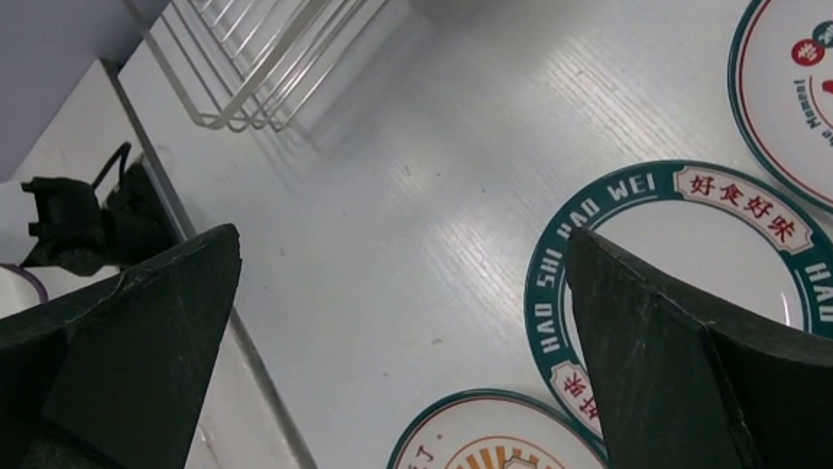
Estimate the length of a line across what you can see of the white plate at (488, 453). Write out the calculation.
True span ≈ 15.8 cm
Edges: (392, 453), (595, 453)
Apparent span = 595 − 392 = 203 px
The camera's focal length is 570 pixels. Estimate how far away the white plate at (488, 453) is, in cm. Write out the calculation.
Depth = focal length × true span / apparent span = 570 × 15.8 / 203 = 44.4 cm
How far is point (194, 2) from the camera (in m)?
0.704
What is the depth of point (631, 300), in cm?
10.1
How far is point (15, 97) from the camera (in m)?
0.765
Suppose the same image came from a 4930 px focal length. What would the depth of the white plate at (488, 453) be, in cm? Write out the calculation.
Depth = focal length × true span / apparent span = 4930 × 15.8 / 203 = 383.7 cm
